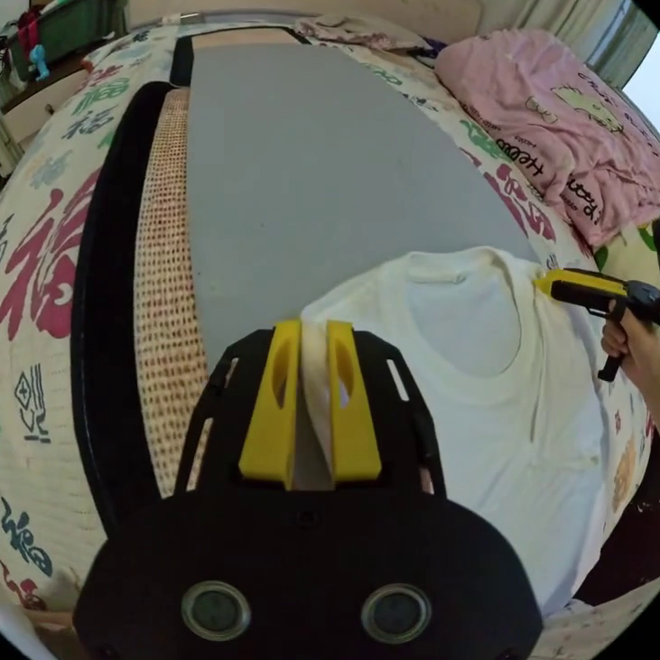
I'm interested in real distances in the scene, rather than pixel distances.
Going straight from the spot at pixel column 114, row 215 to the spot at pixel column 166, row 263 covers 100 millimetres.
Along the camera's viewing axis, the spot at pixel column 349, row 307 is 226 millimetres out.
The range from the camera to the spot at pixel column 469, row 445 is 219 millimetres.
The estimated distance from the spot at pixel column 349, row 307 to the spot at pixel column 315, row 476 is 144 millimetres.
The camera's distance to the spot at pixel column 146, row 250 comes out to 206 millimetres.
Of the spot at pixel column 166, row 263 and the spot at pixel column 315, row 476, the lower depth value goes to the spot at pixel column 315, row 476.
